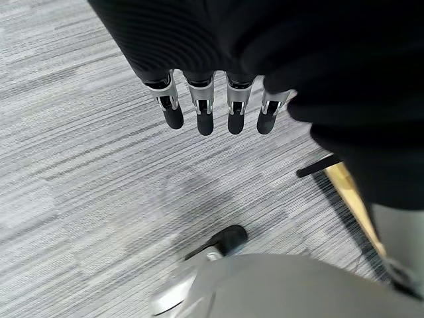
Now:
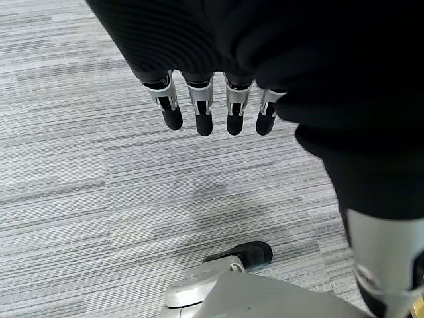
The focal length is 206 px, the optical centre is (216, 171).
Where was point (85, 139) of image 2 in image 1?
[22, 174]
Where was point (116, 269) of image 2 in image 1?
[97, 297]
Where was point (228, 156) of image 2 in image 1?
[182, 152]
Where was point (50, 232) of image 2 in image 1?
[15, 281]
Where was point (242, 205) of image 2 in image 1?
[208, 195]
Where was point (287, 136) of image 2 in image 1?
hidden
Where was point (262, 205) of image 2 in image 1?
[227, 190]
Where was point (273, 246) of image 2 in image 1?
[246, 226]
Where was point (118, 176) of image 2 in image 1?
[71, 203]
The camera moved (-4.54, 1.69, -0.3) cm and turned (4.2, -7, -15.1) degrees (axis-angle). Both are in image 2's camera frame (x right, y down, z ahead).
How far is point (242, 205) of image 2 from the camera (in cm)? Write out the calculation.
Match in image 1: (208, 195)
Lens distortion: small
Corrected for the turn = (208, 195) rotated by (-4.2, 7, 15.1) degrees = (225, 211)
Parallax in x = 225 - 242 = -17 px
Pixels from centre = 225 - 216 = 9 px
Depth = (focal length × move right - pixels from centre × move ahead) / parallax = (206 × (-4.54) - 9 × (-0.3)) / (-17) = (-935.24 - (-2.7)) / (-17) = -932.54 / (-17) = 54.9 cm
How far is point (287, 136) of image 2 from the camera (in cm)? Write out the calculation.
Match in image 1: hidden, so can't triangulate
Depth ≈ 61.3 cm
